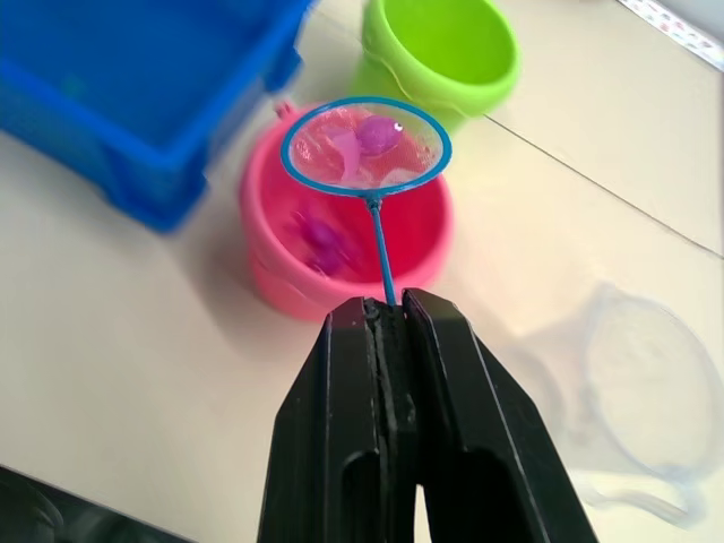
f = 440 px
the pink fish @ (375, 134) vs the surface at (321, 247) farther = the surface at (321, 247)
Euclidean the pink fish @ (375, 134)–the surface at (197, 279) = 142 mm
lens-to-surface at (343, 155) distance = 197 mm
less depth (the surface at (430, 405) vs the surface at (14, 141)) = the surface at (430, 405)
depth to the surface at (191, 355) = 252 mm
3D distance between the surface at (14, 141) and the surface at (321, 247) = 190 mm
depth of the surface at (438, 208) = 238 mm
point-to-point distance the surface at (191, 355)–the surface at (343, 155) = 145 mm
